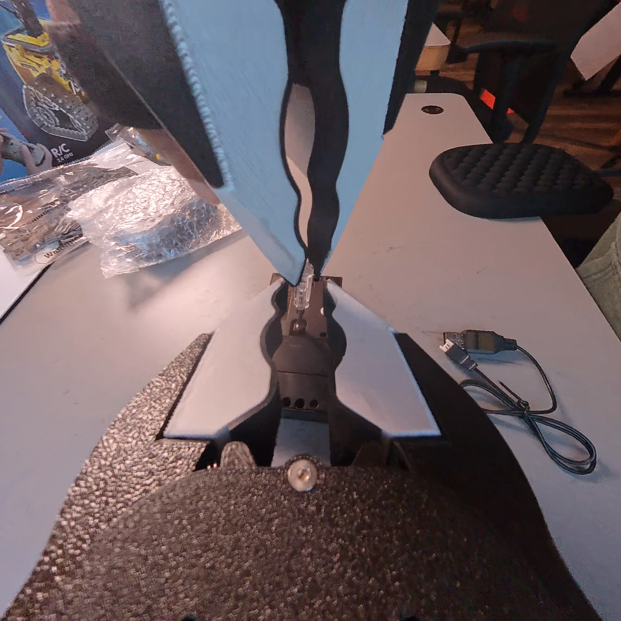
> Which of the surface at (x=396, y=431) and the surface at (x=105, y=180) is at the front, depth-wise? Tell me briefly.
That's the surface at (x=396, y=431).
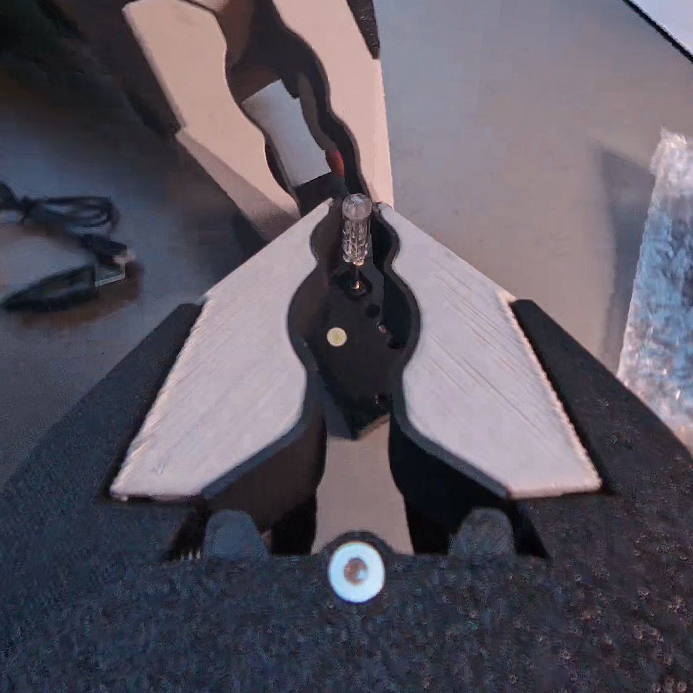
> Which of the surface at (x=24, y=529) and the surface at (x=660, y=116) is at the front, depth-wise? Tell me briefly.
That's the surface at (x=24, y=529).
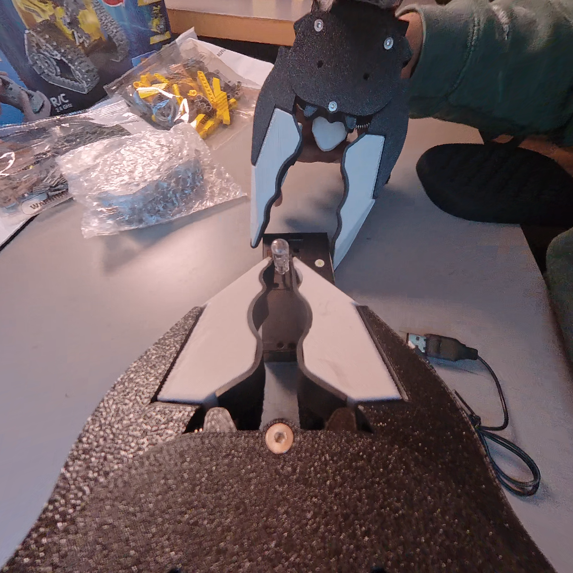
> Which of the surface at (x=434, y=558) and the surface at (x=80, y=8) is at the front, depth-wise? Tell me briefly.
That's the surface at (x=434, y=558).
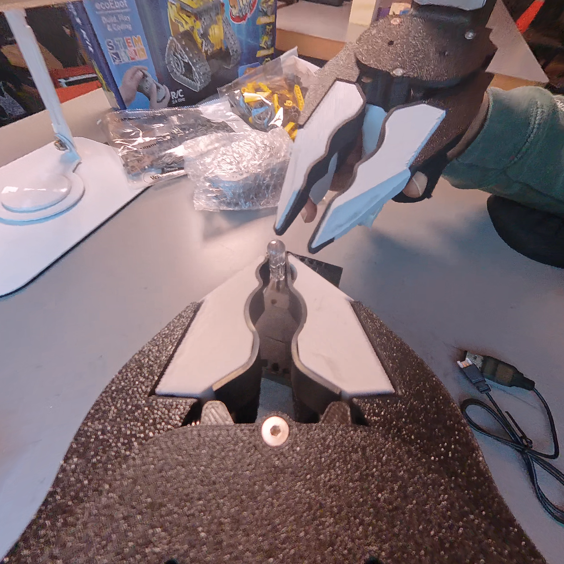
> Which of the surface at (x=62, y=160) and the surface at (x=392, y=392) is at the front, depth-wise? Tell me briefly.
That's the surface at (x=392, y=392).
